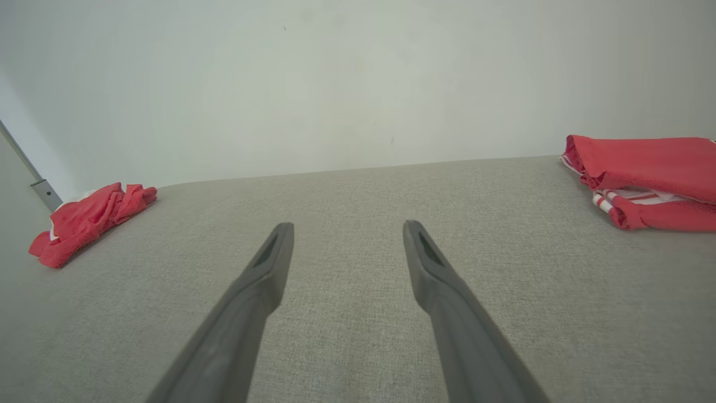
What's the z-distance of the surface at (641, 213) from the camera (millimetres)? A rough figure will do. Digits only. 221
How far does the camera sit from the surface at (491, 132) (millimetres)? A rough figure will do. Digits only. 541
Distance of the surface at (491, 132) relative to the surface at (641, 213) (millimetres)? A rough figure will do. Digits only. 363
